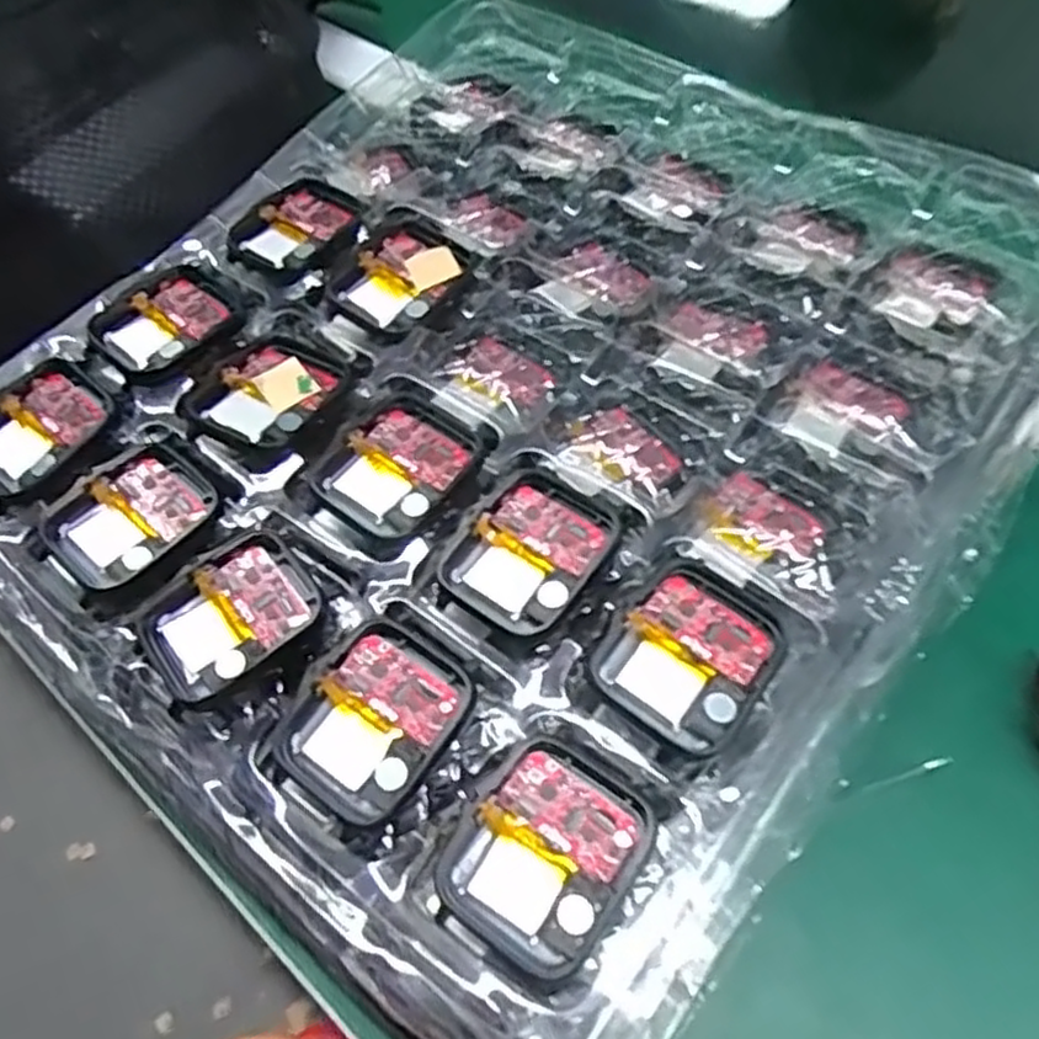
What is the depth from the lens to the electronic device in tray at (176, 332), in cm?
27.3
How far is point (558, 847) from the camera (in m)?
0.183
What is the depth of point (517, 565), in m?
0.223
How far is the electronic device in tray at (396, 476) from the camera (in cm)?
24.4
